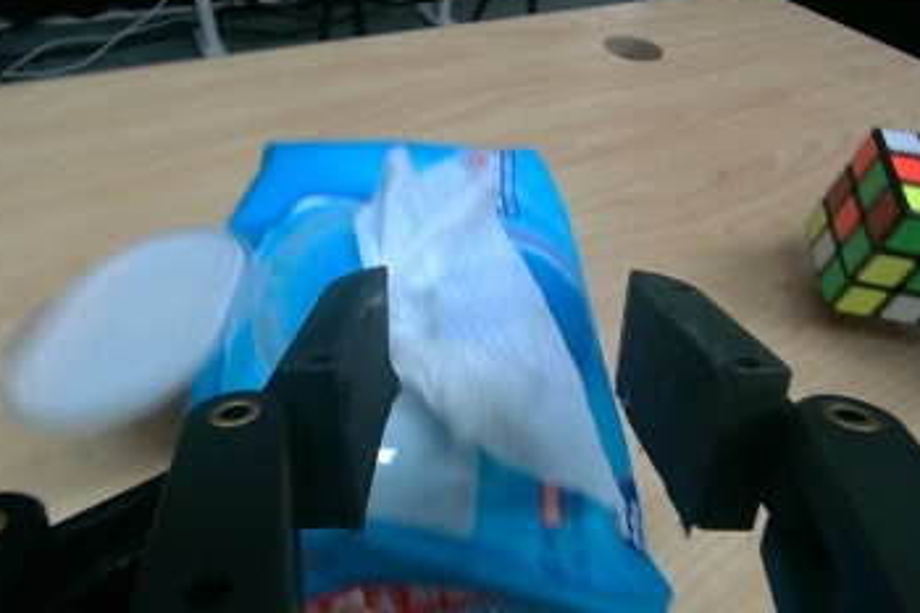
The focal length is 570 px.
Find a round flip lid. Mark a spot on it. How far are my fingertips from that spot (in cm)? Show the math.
Where the fingertips would meet: pixel (503, 335), depth ≈ 11.4 cm
Round flip lid: pixel (122, 327), depth ≈ 16.5 cm
Forward = object depth - fingertip depth = 16.5 - 11.4 = 5.1 cm
Right of the fingertips ≈ -10.6 cm
Down from the fingertips ≈ 0.1 cm
Straight-line distance = sqrt(forward^2 + right^2 + down^2) = sqrt(5.1^2 + (-10.6)^2 + 0.1^2) = 11.8 cm
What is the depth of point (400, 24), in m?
1.810
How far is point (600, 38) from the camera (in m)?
0.485
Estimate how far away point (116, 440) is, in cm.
20.4
